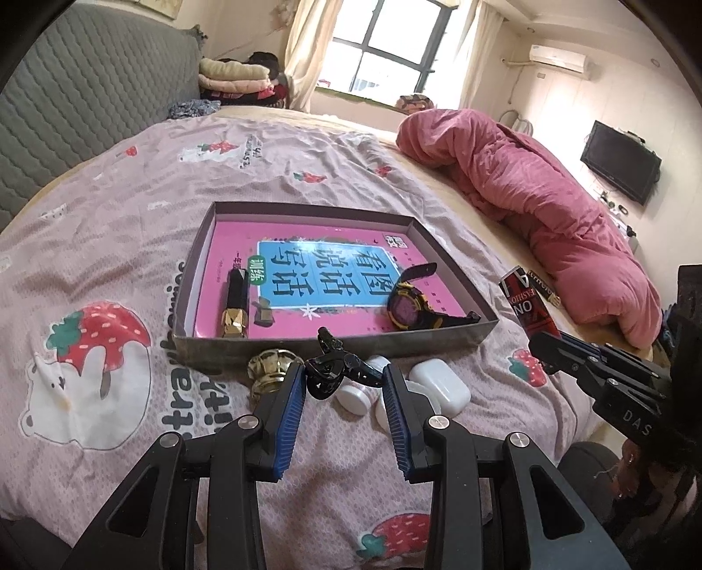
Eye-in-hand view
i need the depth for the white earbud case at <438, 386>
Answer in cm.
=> 21.6 centimetres, roughly.
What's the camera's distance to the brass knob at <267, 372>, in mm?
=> 171 millimetres from the camera.
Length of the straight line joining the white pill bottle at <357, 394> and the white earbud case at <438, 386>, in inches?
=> It's about 3.0 inches.
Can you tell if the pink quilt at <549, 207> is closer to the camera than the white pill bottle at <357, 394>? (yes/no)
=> No
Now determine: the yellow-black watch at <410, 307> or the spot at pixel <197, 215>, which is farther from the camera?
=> The spot at pixel <197, 215> is the farther one.
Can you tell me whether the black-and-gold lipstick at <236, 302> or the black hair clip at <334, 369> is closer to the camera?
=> The black hair clip is nearer the lens.
